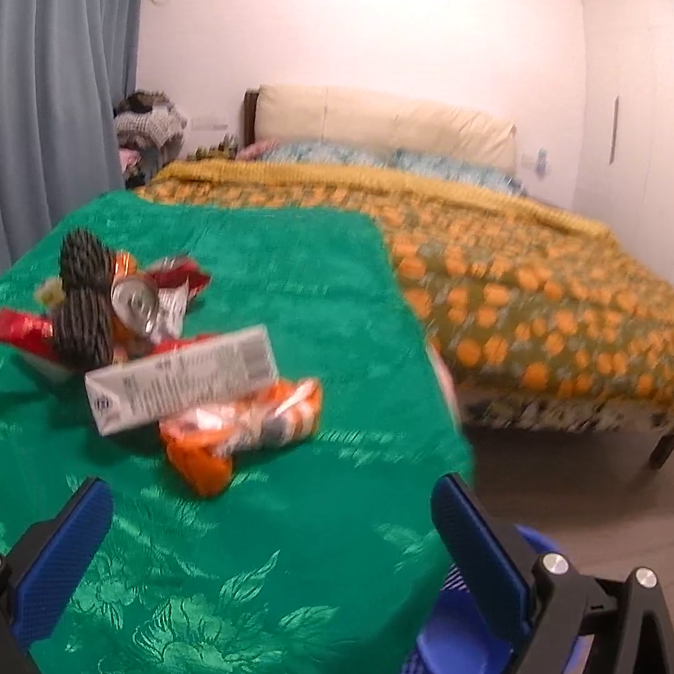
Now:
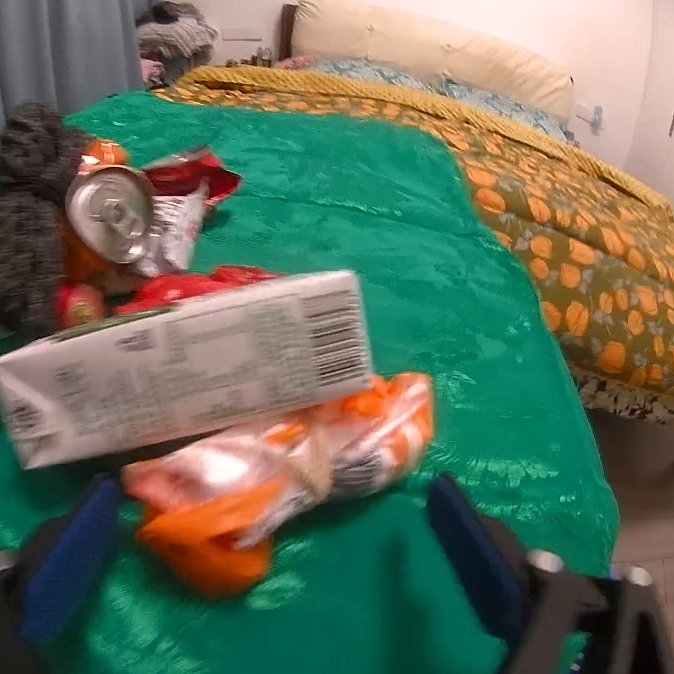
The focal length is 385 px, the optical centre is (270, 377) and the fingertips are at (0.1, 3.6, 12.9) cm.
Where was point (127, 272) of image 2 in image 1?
[141, 340]
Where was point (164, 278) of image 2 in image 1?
[166, 342]
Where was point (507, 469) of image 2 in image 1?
[381, 434]
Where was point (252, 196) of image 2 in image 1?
[220, 287]
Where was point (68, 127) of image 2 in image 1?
[101, 245]
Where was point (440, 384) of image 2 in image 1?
[337, 392]
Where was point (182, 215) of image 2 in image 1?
[174, 303]
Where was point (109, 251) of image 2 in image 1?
[134, 326]
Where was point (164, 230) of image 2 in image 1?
[164, 313]
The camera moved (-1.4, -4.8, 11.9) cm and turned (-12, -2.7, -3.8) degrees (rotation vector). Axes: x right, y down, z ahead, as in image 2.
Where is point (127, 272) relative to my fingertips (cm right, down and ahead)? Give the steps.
Same point in image 1: (141, 340)
Lens distortion: too large to triangulate
Depth by eye ≈ 17.9 cm
Right of the camera ≈ -7.2 cm
Down from the camera ≈ -5.3 cm
From the fingertips = (right, down, depth) − fingertips = (-7.2, -5.3, 17.9) − (0.1, 3.6, 12.9) = (-7.3, -8.9, 5.0) cm
If I closed now, would that point be between the fingertips? no
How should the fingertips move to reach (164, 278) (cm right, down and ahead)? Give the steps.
Same point in image 1: (166, 342)
Lens distortion: too large to triangulate
Depth by eye ≈ 16.7 cm
Right of the camera ≈ -4.8 cm
Down from the camera ≈ -4.5 cm
From the fingertips = (right, down, depth) − fingertips = (-4.8, -4.5, 16.7) − (0.1, 3.6, 12.9) = (-4.9, -8.1, 3.8) cm
If I closed now, would that point be between the fingertips? no
